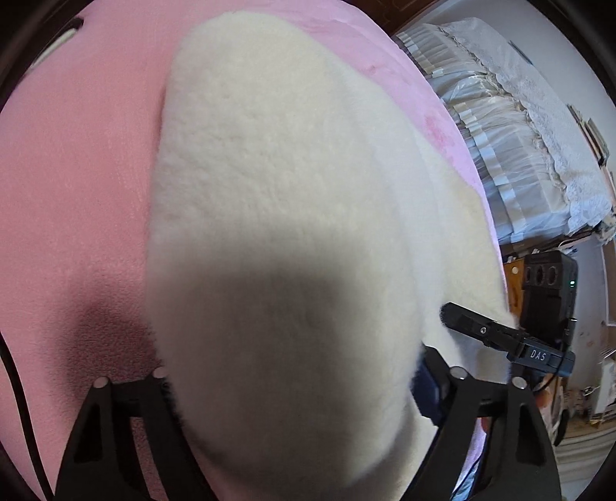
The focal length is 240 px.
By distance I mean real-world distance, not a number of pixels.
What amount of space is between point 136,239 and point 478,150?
1182 mm

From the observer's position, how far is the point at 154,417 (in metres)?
0.04

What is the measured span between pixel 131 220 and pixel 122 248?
14 mm

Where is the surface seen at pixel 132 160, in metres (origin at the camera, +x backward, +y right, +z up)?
(-0.089, -0.089, 0.052)

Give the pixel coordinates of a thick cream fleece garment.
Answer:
(277, 216)

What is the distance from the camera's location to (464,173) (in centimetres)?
37.4

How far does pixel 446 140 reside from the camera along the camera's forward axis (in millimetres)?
371

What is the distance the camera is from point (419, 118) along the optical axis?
0.32 m

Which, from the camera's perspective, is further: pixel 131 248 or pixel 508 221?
pixel 508 221

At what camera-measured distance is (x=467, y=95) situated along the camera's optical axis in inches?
28.65

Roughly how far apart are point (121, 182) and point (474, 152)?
1186 millimetres

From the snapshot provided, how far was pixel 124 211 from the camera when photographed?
8.6 cm

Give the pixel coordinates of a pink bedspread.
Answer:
[77,185]

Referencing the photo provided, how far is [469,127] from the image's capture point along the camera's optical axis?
29.47 inches

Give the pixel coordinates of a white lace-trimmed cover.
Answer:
(520, 135)

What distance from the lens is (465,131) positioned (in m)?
0.78

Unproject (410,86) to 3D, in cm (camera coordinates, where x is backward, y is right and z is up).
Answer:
(-38.1, 23.1, 38.8)

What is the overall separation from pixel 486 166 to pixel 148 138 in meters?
1.16

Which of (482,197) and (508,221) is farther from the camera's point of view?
(508,221)
